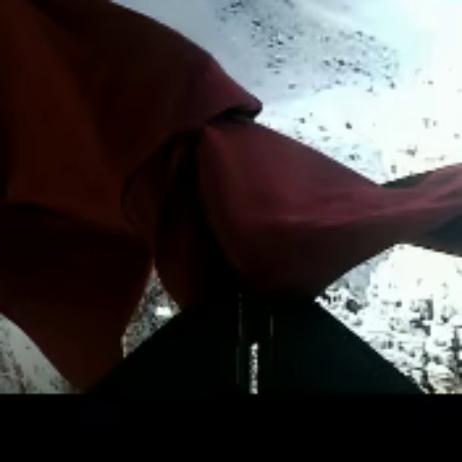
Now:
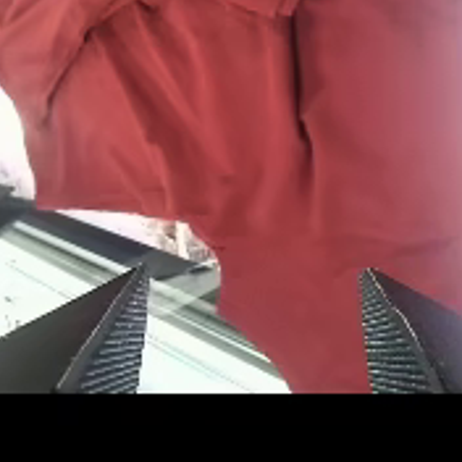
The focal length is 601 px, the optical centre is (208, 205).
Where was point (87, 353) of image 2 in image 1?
on the gripper
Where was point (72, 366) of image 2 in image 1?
on the gripper
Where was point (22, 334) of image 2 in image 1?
on the gripper
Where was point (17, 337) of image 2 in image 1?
on the gripper
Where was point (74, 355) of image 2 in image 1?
on the gripper
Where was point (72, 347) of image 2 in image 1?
on the gripper
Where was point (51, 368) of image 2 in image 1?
on the gripper
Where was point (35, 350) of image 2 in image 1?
on the gripper
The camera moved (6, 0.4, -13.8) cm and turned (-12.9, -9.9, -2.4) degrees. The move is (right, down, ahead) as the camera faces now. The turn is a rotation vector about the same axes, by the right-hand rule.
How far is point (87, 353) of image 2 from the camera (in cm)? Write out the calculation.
In image 1: it moves with the camera, so can't triangulate
Depth ~ 12.7 cm
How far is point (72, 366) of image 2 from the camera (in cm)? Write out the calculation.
In image 1: it moves with the camera, so can't triangulate
Depth ~ 12.6 cm
